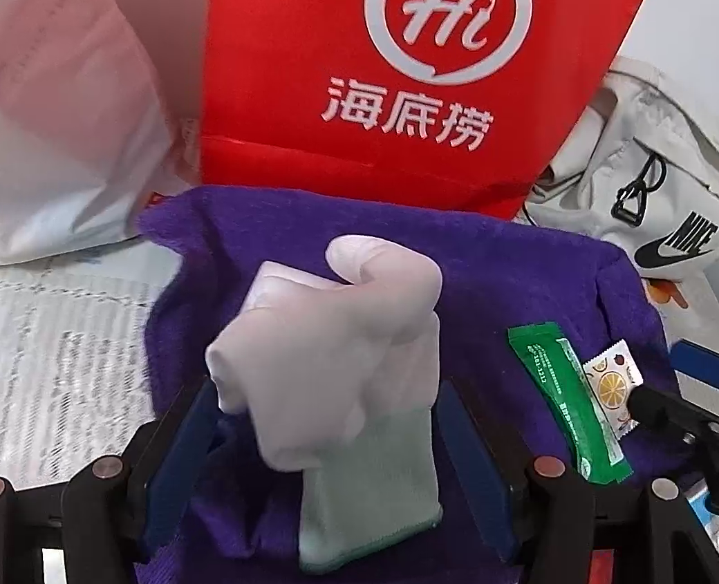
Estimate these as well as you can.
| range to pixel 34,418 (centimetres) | 15.0 |
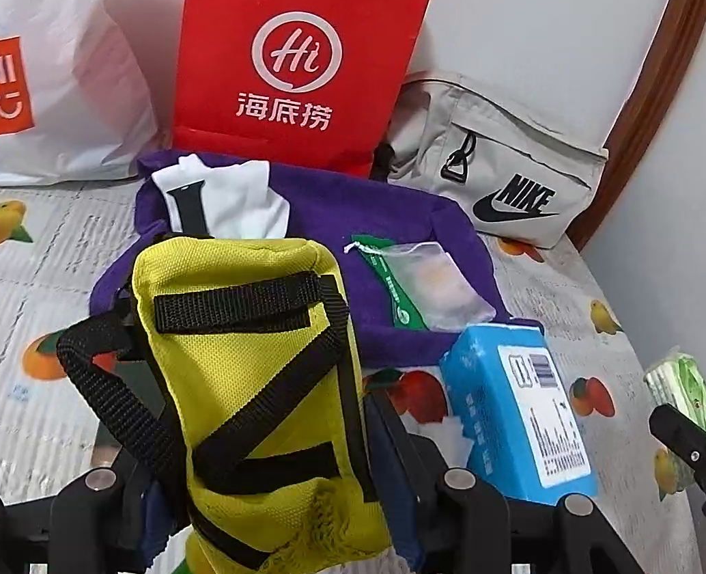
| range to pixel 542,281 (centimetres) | 52.5 |
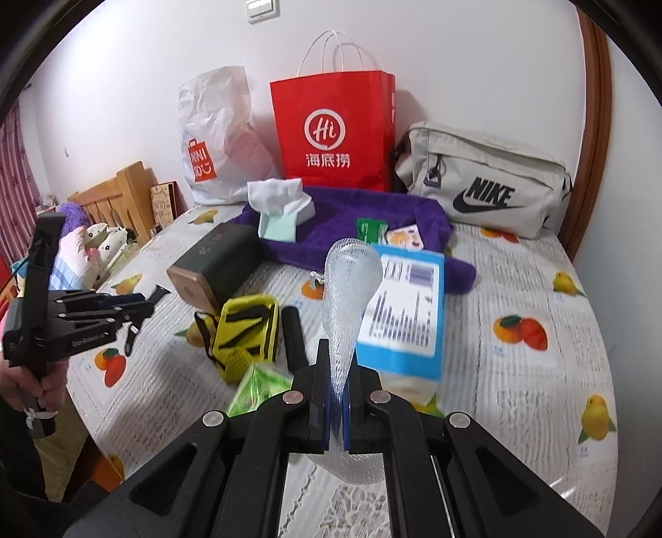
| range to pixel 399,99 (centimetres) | 44.0 |
